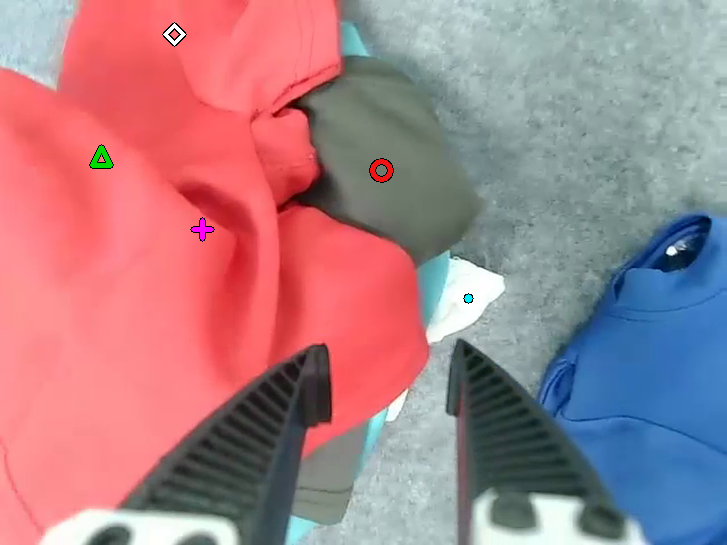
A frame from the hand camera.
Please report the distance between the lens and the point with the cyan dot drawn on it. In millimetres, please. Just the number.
203
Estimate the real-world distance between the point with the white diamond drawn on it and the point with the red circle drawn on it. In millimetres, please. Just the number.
126
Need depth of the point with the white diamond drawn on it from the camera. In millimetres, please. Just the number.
231
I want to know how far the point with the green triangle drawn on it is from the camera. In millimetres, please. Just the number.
162
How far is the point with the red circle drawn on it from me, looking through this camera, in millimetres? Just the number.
180
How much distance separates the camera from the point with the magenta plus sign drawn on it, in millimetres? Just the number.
141
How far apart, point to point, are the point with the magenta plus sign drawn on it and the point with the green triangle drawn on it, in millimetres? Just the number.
50
